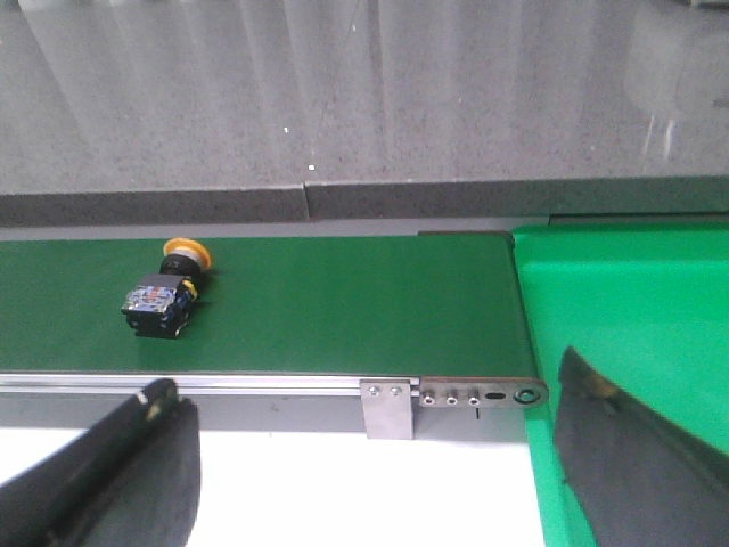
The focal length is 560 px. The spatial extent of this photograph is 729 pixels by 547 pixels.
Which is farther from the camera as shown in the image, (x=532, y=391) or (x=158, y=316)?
(x=158, y=316)

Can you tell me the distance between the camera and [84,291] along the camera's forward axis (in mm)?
455

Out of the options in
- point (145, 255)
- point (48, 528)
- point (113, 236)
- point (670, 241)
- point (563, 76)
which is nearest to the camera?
point (48, 528)

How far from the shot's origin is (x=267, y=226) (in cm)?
53.6

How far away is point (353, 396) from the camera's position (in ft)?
1.25

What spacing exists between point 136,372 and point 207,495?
0.10 metres

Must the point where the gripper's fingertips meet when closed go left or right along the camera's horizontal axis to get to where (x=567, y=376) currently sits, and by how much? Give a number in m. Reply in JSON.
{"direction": "right", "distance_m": 0.037}

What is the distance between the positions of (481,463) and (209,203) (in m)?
0.32

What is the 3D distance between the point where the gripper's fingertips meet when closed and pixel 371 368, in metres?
0.26

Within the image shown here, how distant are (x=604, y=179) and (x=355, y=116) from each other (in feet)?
0.85

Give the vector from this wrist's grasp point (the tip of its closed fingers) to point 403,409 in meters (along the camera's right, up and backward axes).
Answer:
(0.026, -0.070, -0.266)

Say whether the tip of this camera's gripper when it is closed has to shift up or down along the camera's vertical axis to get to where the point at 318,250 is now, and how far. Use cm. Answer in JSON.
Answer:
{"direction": "up", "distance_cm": 4.1}

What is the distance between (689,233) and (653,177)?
0.248 feet

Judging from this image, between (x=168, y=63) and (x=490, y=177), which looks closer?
(x=490, y=177)

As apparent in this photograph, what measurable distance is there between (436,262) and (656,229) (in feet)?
0.72

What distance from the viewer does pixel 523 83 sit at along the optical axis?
63.5 cm

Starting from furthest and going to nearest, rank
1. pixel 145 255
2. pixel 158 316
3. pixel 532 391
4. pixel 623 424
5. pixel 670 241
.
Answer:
pixel 670 241, pixel 145 255, pixel 158 316, pixel 532 391, pixel 623 424

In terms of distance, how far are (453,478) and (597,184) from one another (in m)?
0.27

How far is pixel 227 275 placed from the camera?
1.494ft

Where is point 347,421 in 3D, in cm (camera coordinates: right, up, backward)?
(-1.0, -12.1, -42.3)

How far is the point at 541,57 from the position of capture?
69.2cm

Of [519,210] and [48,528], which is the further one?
[519,210]

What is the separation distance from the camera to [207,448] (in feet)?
1.37

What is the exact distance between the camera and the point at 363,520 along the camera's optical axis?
370mm

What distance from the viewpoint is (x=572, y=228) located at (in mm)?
523

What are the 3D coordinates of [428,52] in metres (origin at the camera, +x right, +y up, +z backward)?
(0.089, 0.270, -0.735)

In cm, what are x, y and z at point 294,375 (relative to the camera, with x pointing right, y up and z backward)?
(-4.4, -7.7, -37.4)
